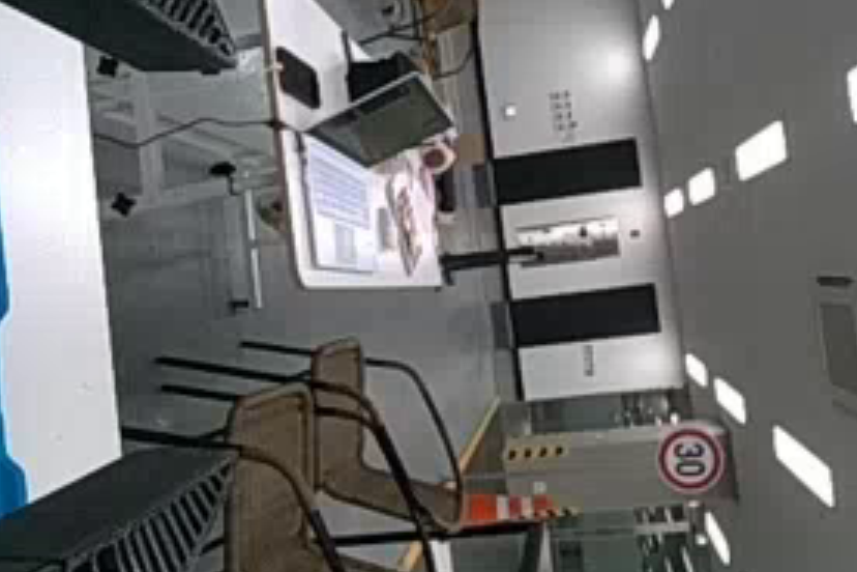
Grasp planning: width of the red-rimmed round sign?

Approximately 44 cm.

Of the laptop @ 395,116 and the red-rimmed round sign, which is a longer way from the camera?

Looks like the red-rimmed round sign.

